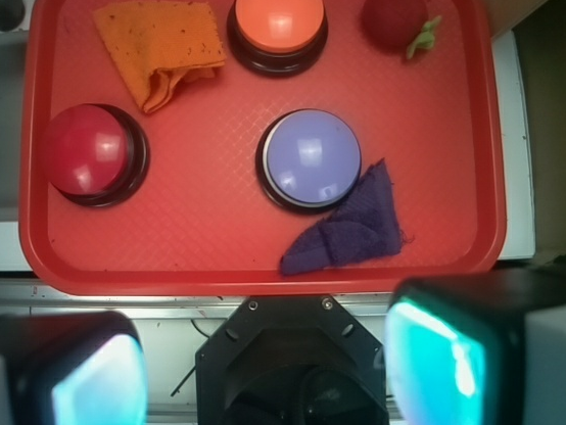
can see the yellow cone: No.
measured depth of the red tray at (x=211, y=257): 292 millimetres.
